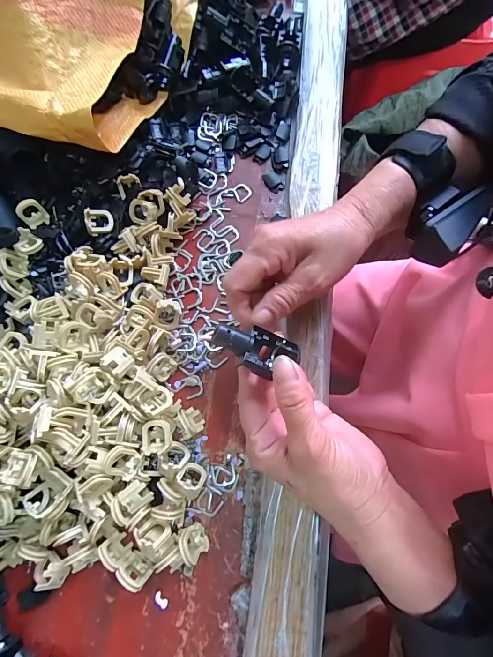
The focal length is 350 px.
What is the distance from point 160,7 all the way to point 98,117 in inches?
5.32

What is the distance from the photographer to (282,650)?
23.2cm

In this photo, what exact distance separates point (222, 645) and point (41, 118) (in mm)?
434

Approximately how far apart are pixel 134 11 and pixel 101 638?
1.719 ft

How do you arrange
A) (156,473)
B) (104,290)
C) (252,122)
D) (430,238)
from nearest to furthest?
(430,238) < (156,473) < (104,290) < (252,122)

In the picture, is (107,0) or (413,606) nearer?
(413,606)

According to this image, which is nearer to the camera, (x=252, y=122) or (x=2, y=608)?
(x=2, y=608)

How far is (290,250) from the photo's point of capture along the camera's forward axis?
0.219 meters

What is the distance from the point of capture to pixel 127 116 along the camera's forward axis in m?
0.342

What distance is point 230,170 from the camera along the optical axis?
355 mm

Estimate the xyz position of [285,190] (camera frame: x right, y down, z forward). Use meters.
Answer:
(0.038, -0.135, 0.340)

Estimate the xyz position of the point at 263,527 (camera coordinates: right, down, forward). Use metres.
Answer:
(0.012, 0.147, 0.256)

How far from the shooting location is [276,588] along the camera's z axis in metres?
0.243

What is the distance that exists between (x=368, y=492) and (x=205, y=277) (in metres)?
0.220

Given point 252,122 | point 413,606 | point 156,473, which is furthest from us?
point 252,122

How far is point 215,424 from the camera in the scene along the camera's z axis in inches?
11.51

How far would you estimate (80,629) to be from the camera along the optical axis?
261mm

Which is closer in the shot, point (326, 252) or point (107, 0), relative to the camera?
point (326, 252)

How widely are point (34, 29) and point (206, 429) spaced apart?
0.378m

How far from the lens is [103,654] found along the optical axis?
25.4cm

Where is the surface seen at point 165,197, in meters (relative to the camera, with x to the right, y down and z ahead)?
(-0.078, -0.125, 0.332)

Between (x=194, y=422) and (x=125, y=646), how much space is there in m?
0.165

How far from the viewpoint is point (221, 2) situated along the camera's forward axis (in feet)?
1.134
